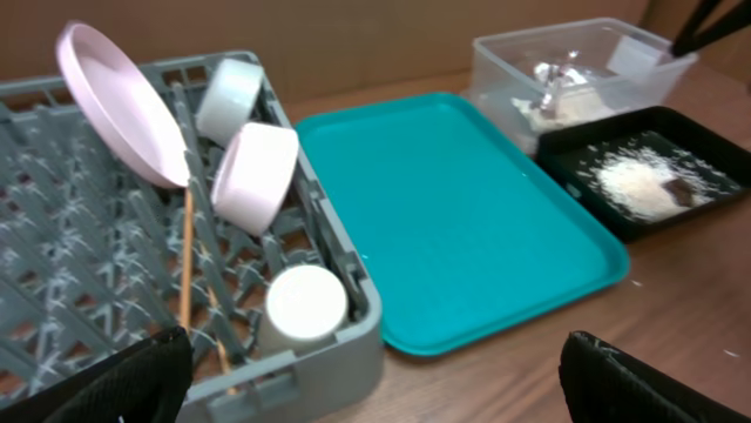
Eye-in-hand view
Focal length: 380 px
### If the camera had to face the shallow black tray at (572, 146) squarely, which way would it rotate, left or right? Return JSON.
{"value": "right"}

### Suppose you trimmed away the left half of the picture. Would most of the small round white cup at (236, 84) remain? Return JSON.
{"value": "no"}

